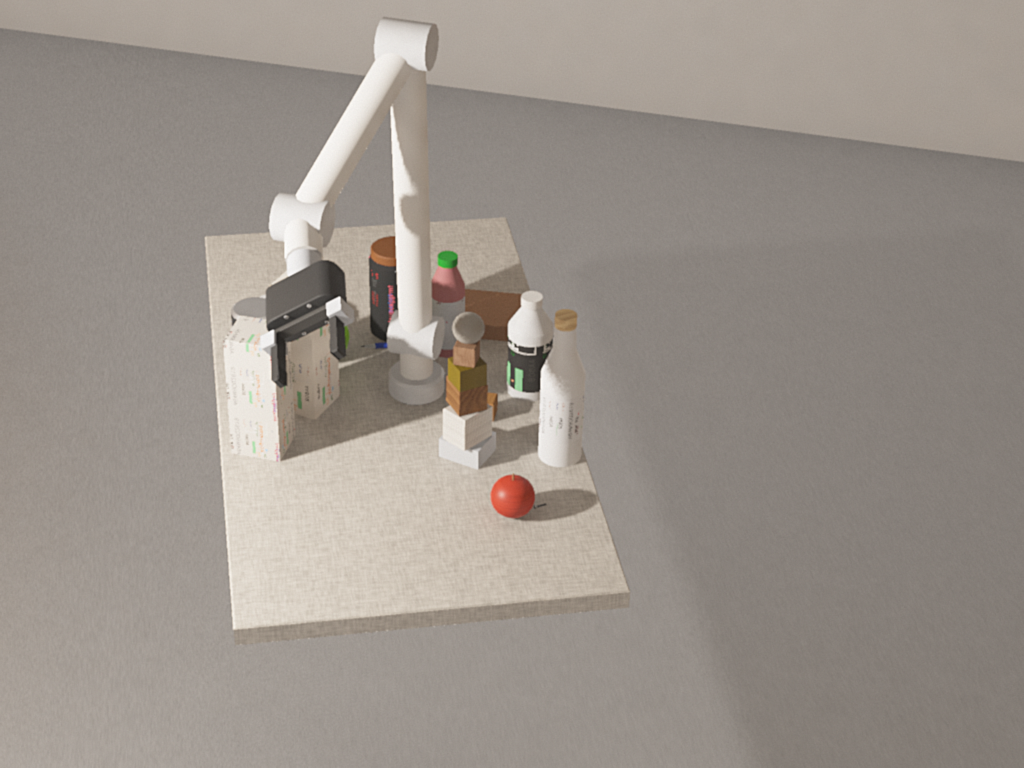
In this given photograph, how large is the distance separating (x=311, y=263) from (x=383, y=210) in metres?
2.216

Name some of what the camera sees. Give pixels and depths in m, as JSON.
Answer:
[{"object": "cube", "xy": [466, 354], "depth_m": 2.575}, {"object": "bottle", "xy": [528, 347], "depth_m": 2.747}]

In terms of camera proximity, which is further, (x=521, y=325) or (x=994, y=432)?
(x=994, y=432)

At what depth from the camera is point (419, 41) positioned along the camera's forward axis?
2440 mm

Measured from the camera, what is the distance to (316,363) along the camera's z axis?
8.872 feet

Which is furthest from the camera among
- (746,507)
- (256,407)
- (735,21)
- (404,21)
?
(735,21)

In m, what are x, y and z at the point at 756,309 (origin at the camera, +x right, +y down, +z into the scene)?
(0.542, -0.165, 4.269)

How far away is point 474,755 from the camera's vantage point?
3.130 metres

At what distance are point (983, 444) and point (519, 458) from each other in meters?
1.509

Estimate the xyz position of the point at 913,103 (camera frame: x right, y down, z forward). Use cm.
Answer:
(101.3, -70.8, 486.0)

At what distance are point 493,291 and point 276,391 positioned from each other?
0.512 metres

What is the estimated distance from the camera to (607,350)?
4.121 meters

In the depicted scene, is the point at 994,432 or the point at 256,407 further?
the point at 994,432

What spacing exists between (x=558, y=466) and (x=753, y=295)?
1.742 metres

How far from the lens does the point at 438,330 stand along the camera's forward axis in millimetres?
2746

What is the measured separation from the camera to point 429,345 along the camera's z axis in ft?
8.948

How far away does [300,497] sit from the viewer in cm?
260.2

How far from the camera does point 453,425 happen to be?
2.637m
